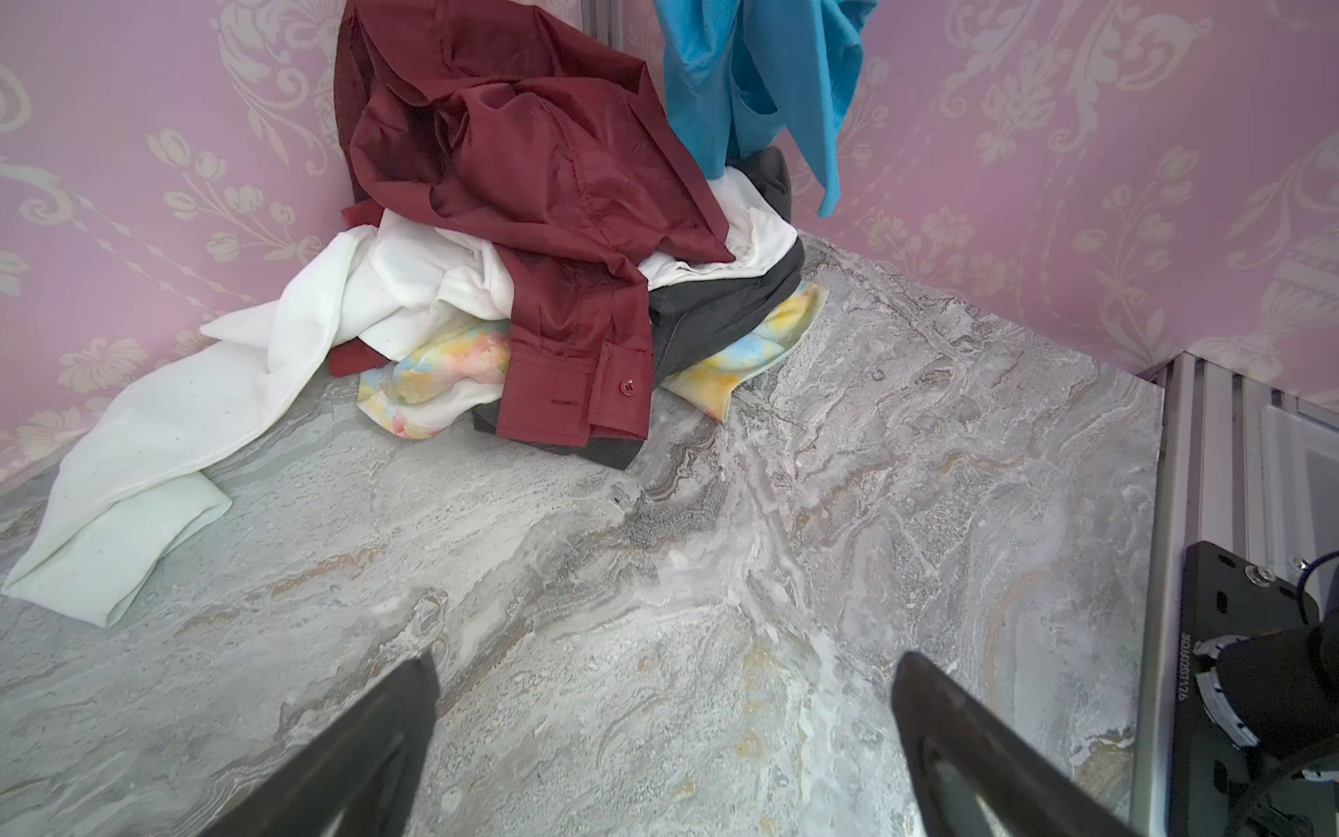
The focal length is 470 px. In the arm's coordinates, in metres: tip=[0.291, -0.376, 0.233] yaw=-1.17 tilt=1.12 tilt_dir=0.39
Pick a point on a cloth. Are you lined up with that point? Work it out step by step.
Cloth: at (509, 137)
Going straight down, the gripper lands at: (645, 759)
Error right in the image ~ -0.105 m
Error up in the image ~ 0.331 m
Image right, in the arm's axes = (cos(yaw), sin(yaw)) = (cos(-1.17), sin(-1.17)) = (0.390, -0.921)
Image up, in the arm's axes = (-sin(yaw), cos(yaw)) = (0.921, 0.390)
Move = error right * image right + error up * image up = -0.105 * (0.390, -0.921) + 0.331 * (0.921, 0.390) = (0.264, 0.226) m
Target = tip + move = (0.291, -0.376) + (0.264, 0.226) = (0.555, -0.150) m
Length of the move = sqrt(0.264**2 + 0.226**2) = 0.348 m
Lined up (within 0.02 m)? 0.348 >= 0.02, so no
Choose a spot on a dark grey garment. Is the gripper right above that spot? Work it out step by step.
Dark grey garment: at (704, 315)
Going straight down, the gripper lands at: (645, 759)
Error right in the image ~ 0.041 m
Error up in the image ~ 0.271 m
Image right, in the arm's axes = (cos(yaw), sin(yaw)) = (cos(-1.17), sin(-1.17)) = (0.390, -0.921)
Image up, in the arm's axes = (-sin(yaw), cos(yaw)) = (0.921, 0.390)
Move = error right * image right + error up * image up = 0.041 * (0.390, -0.921) + 0.271 * (0.921, 0.390) = (0.266, 0.068) m
Target = tip + move = (0.291, -0.376) + (0.266, 0.068) = (0.557, -0.308) m
Length of the move = sqrt(0.266**2 + 0.068**2) = 0.275 m
Lined up (within 0.02 m)? 0.275 >= 0.02, so no
